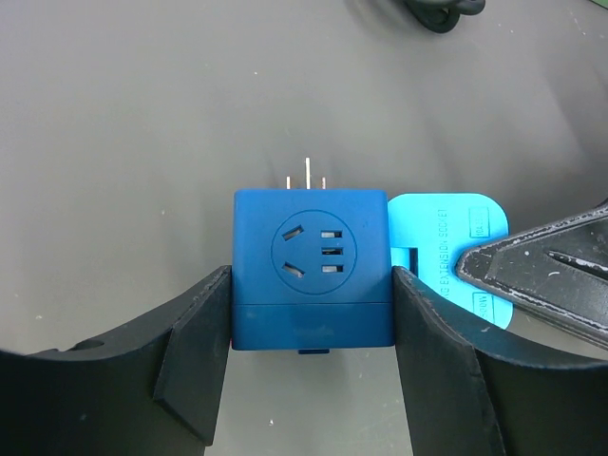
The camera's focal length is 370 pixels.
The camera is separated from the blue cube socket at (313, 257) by 132 millimeters.
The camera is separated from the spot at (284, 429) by 175 millimeters.
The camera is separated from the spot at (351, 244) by 134 millimeters.
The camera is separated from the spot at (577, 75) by 232 millimeters.
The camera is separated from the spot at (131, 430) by 68 millimeters.
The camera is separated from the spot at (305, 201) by 136 millimeters.
